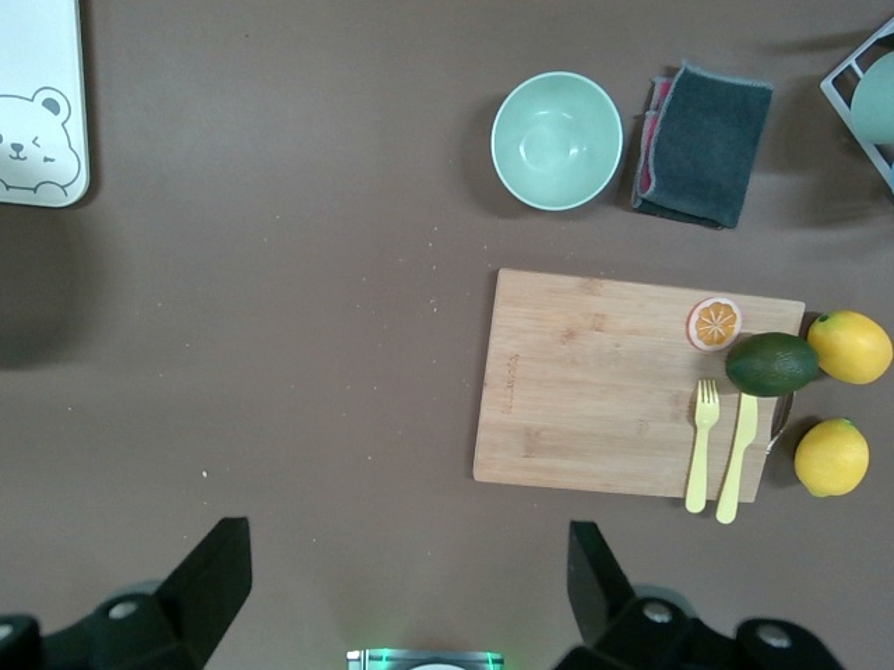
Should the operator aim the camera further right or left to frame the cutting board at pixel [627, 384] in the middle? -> Right.
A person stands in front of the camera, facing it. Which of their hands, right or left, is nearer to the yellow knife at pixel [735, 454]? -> Left.
